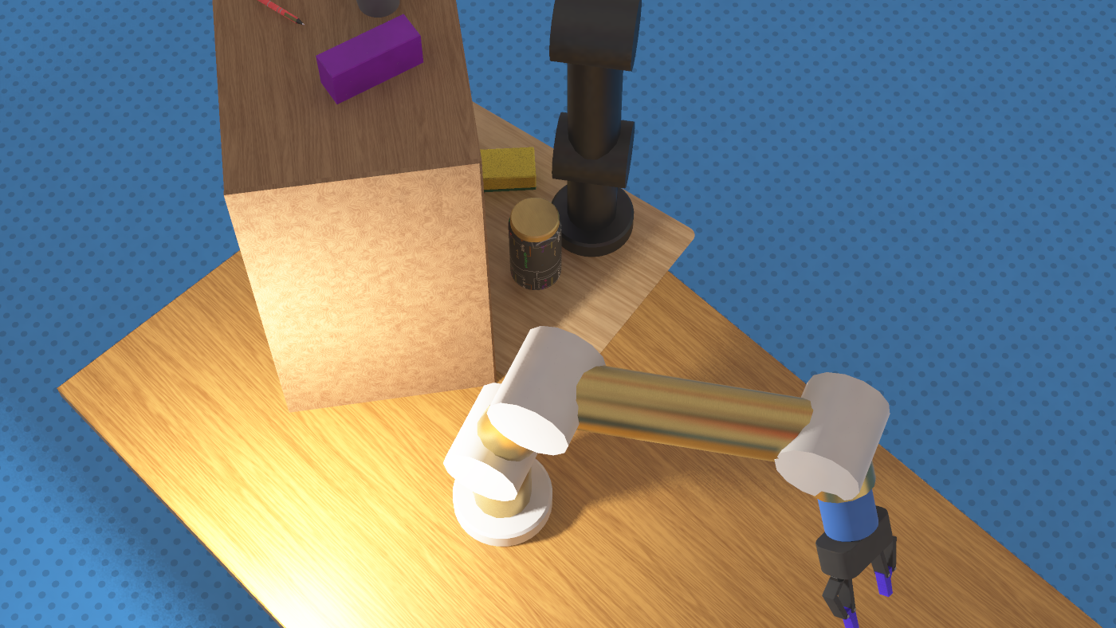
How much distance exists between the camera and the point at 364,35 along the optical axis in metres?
2.032

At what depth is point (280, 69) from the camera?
2.073 meters

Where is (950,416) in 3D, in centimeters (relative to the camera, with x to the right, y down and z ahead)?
(75.8, 19.8, 319.7)

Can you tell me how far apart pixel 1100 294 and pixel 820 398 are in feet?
5.073

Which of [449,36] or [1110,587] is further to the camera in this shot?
[1110,587]

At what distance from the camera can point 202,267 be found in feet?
11.072

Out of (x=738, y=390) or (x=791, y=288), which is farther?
(x=791, y=288)

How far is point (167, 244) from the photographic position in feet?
11.168

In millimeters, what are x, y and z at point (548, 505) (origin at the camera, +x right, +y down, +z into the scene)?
(-13, 271, 2338)

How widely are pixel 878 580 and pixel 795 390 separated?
1.293 ft

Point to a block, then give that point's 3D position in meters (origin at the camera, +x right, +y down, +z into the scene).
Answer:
[370, 59], at (-0.228, -0.310, 2.014)

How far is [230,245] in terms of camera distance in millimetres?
3402

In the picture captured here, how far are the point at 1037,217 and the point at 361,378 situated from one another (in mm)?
1673

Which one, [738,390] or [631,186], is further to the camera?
[631,186]

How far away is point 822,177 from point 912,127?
244 millimetres

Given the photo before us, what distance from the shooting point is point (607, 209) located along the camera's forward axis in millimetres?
2539

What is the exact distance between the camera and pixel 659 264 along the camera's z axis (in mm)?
2585

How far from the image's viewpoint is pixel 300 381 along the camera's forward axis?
2378 mm
